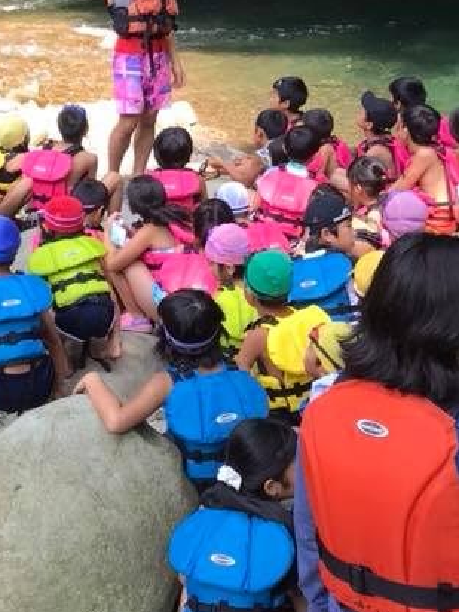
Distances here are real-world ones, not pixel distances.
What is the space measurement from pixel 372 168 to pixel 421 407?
4299 mm

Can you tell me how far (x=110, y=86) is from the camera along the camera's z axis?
11.1 metres

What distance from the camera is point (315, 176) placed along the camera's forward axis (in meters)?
6.18

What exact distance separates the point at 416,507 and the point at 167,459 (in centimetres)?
181

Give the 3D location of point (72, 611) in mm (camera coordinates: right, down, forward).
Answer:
(-514, 976, 3370)

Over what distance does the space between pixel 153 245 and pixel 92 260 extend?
0.46 meters

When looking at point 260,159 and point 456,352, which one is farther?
point 260,159

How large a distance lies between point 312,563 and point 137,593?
4.11ft

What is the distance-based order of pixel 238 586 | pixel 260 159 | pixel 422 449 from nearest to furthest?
1. pixel 422 449
2. pixel 238 586
3. pixel 260 159

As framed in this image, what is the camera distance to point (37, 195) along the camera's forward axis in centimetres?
615

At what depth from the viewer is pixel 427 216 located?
5634 mm

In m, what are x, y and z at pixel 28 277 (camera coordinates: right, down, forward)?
(-0.88, -0.13, 4.30)

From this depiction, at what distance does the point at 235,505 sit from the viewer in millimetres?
3172

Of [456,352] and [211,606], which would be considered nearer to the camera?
[456,352]

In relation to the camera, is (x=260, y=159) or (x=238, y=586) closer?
(x=238, y=586)

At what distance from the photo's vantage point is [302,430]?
6.79ft

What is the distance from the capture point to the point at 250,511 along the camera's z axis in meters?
3.15

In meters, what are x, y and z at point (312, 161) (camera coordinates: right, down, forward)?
(0.55, -0.96, 6.47)

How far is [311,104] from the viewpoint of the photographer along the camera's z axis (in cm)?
1076

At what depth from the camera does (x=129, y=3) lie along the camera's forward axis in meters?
6.40

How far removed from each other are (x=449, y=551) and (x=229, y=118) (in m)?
8.59

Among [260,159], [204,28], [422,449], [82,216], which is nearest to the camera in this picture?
[422,449]

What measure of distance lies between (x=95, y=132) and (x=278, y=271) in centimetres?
526
